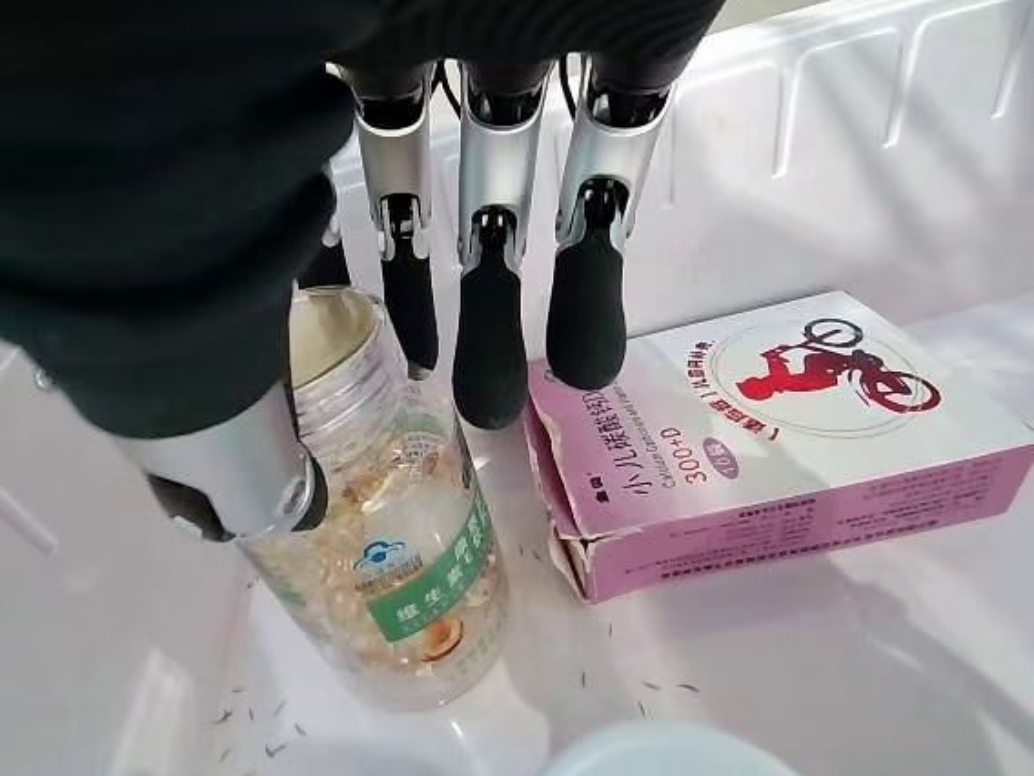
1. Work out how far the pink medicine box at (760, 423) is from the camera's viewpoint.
Approximately 149 mm.
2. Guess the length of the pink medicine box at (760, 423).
114 mm, roughly.
